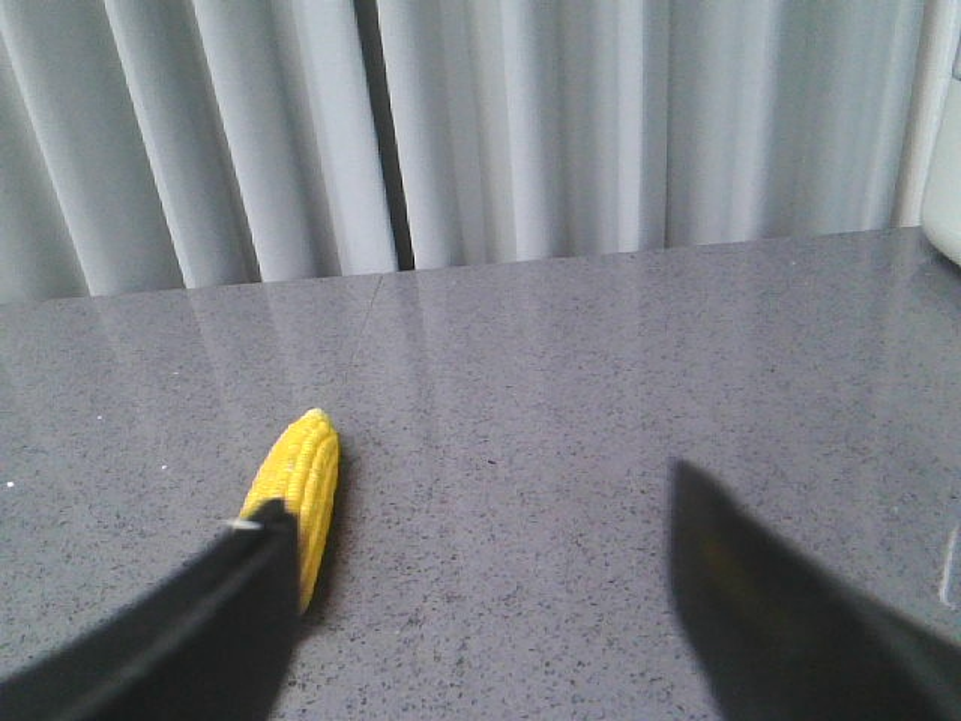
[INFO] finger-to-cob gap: 32.6cm
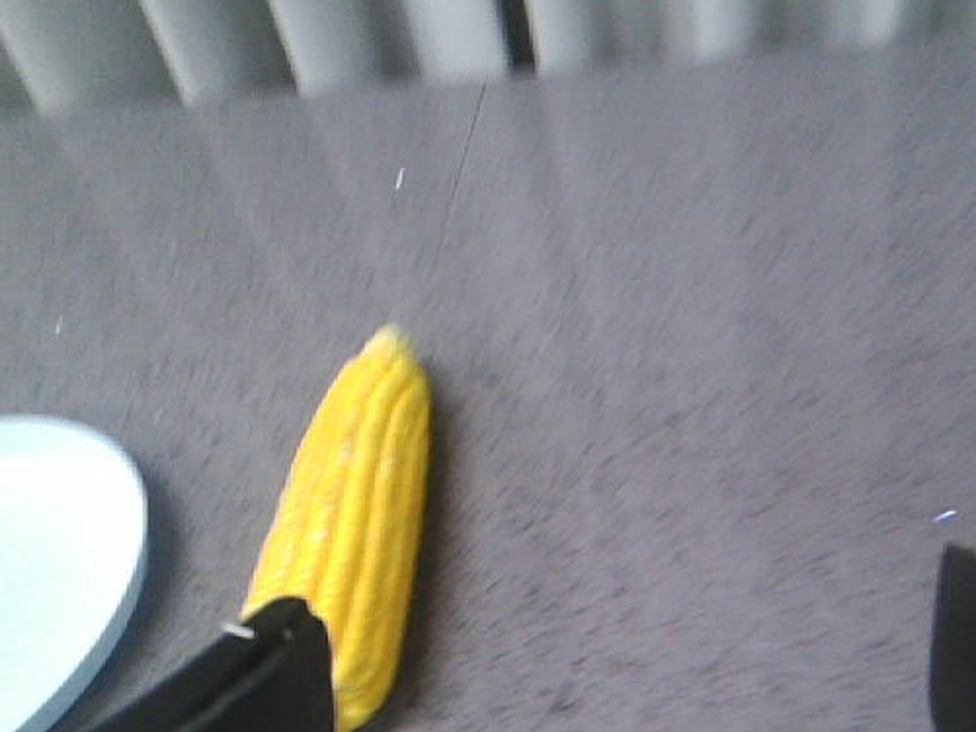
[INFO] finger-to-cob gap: 21.6cm
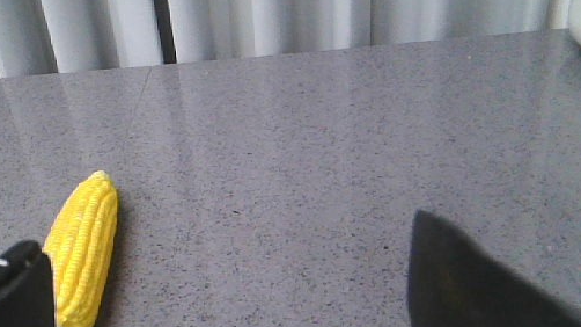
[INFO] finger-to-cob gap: 30.3cm
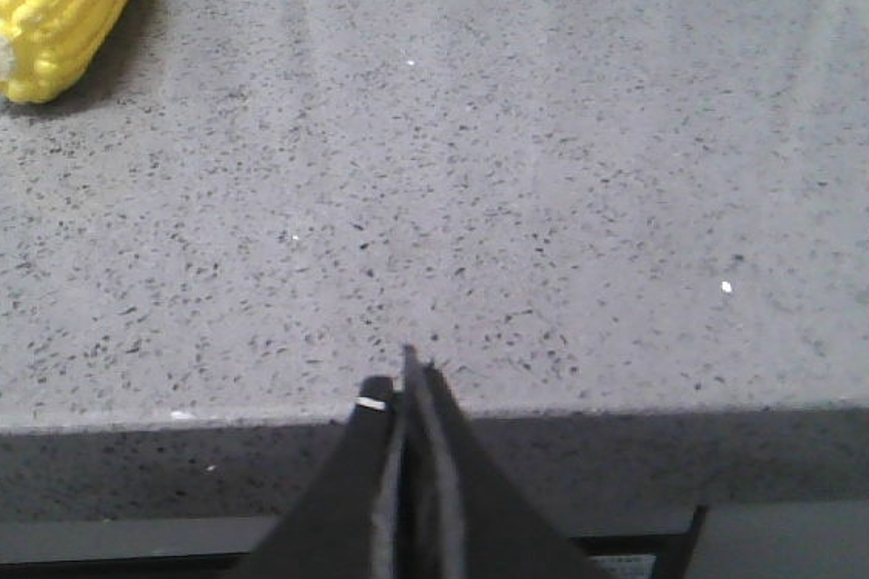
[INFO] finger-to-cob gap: 21.1cm
